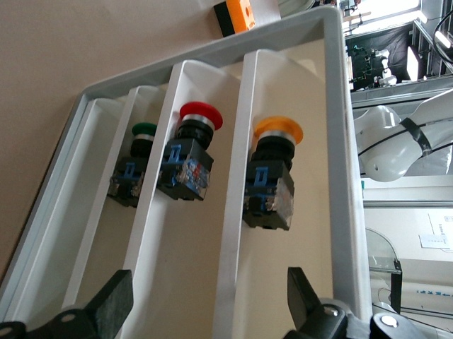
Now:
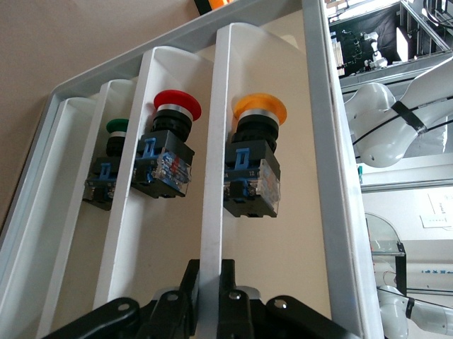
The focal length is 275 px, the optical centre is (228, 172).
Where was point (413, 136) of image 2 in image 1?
[418, 155]
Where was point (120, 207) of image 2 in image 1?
[146, 206]
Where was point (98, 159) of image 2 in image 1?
[123, 158]
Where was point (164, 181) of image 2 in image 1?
[187, 185]
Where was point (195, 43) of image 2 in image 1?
[222, 59]
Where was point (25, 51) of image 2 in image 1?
[62, 53]
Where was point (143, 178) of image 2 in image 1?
[168, 181]
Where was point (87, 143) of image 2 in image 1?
[114, 143]
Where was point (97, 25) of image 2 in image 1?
[125, 30]
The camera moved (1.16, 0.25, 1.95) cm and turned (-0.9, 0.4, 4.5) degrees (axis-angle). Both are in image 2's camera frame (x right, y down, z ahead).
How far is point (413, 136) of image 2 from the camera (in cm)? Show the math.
In image 1: (418, 155)
Lens distortion: small
Corrected for the turn = (418, 155) rotated by (0.9, -0.4, -4.5) degrees = (413, 136)
Shift in x = 413 - 413 = 0 px, too small to triangulate
Estimated depth ≈ 64.5 cm
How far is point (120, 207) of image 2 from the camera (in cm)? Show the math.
In image 1: (146, 206)
Lens distortion: small
Corrected for the turn = (146, 206) rotated by (0.9, -0.4, -4.5) degrees = (147, 208)
Shift in x = 147 - 120 = 27 px
Pixels from centre = 147 - 228 = -81 px
Depth = (focal length · move right - pixels from centre · move ahead) / shift = (275 · 1.16 - (-81) · 1.95) / 27 = (319 - (-157.95)) / 27 = 476.95 / 27 = 17.7 cm
